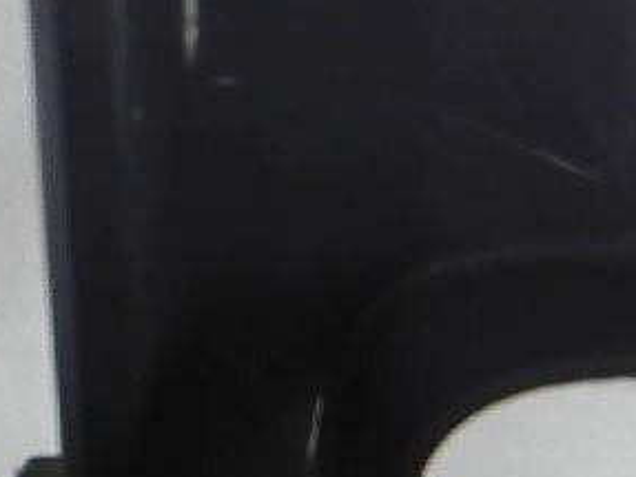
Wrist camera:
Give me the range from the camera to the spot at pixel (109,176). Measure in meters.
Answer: 0.182 m
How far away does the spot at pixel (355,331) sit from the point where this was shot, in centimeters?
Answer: 18.9 cm
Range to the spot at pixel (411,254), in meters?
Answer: 0.187 m
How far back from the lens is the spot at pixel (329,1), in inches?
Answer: 6.9 in
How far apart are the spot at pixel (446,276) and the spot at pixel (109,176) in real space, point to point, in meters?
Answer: 0.060 m
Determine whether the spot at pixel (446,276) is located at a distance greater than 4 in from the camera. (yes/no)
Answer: Yes
